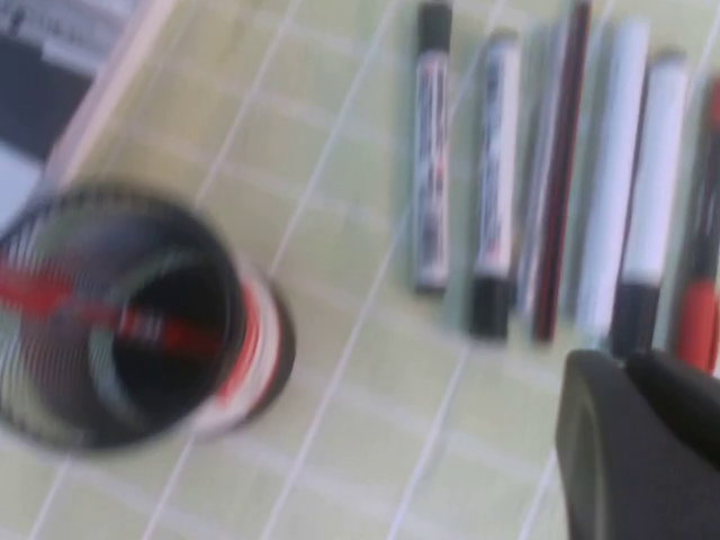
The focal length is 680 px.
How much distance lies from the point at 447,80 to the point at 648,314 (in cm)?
13.6

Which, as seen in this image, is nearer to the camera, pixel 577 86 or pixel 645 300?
pixel 645 300

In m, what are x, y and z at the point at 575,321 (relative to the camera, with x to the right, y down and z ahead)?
(0.093, 0.018, 0.284)

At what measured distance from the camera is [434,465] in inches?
11.29

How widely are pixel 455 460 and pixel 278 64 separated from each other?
20.6cm

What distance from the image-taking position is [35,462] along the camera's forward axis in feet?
1.021

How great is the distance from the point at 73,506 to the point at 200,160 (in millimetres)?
169

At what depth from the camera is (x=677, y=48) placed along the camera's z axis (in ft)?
1.026

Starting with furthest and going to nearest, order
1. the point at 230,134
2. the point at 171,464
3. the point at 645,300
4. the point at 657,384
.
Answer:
the point at 230,134 → the point at 171,464 → the point at 645,300 → the point at 657,384

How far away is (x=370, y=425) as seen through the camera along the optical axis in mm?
294

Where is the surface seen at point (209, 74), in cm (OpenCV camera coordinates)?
(-7.1, -10.2, 34.2)

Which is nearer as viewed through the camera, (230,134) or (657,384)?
(657,384)

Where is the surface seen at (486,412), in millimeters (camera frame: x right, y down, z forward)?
(57, 57, 289)

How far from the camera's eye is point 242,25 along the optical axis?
1.134 feet

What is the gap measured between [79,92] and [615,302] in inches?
10.04

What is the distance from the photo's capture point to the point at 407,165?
1.041ft

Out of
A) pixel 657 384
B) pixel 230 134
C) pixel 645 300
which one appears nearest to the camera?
pixel 657 384

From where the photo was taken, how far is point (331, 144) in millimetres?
325

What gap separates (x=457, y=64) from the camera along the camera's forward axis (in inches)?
12.83

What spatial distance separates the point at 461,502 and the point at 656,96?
19.3 cm

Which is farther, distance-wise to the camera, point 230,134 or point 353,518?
point 230,134

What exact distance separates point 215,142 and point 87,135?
2.28 inches

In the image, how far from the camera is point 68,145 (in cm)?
31.2
